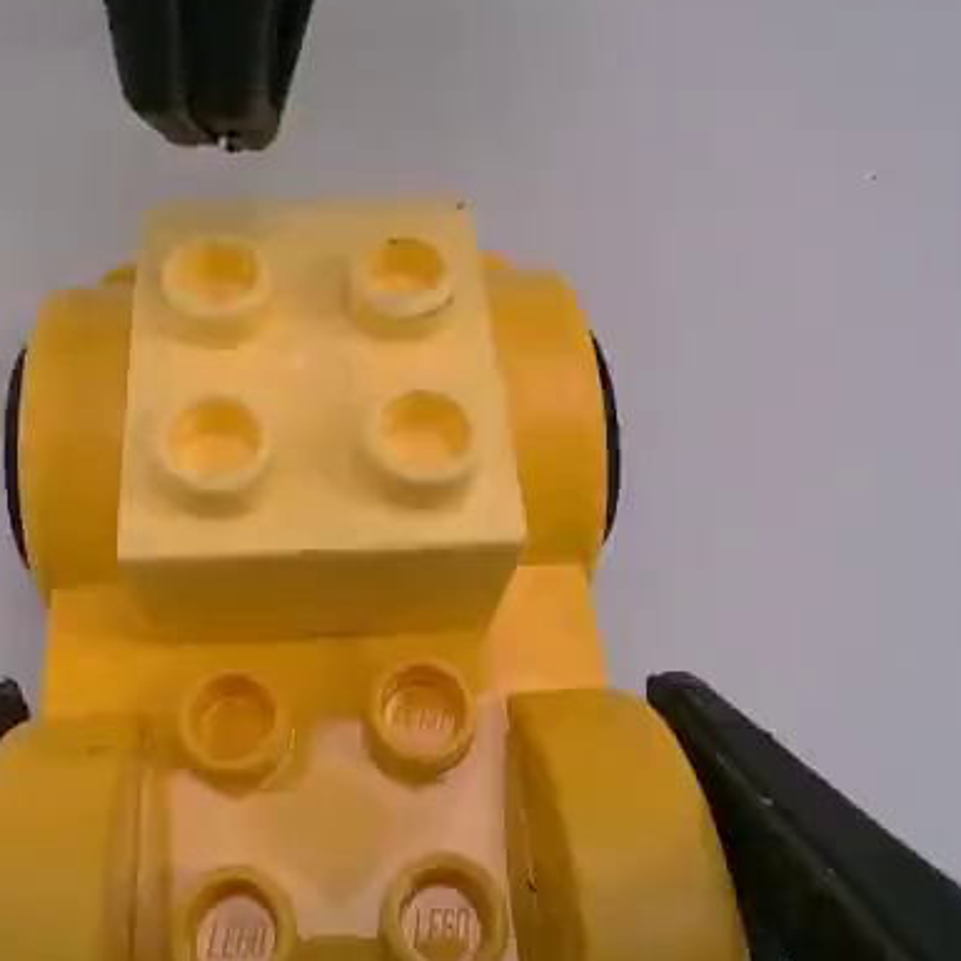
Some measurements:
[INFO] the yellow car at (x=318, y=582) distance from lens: 80 mm.
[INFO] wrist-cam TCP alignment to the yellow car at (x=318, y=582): Left 2 mm and up 23 mm.
